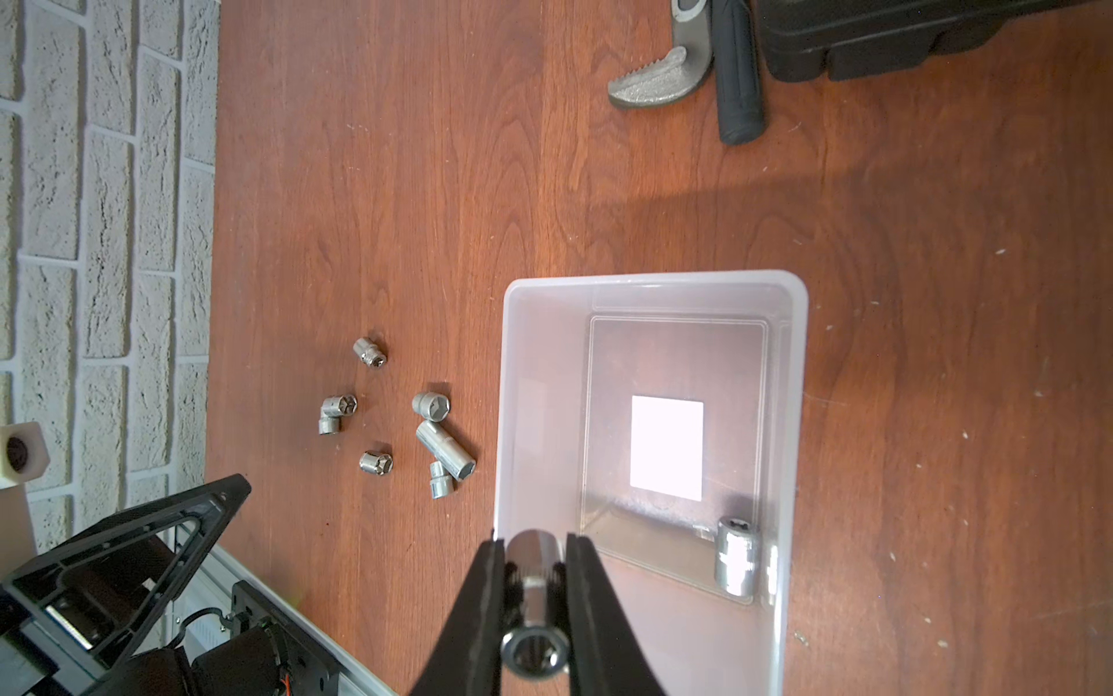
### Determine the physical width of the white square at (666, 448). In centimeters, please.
4 cm.

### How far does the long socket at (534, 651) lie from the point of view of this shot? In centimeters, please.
6 cm.

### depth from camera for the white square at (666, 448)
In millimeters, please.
200 mm.

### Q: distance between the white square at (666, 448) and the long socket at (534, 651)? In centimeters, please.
15 cm.

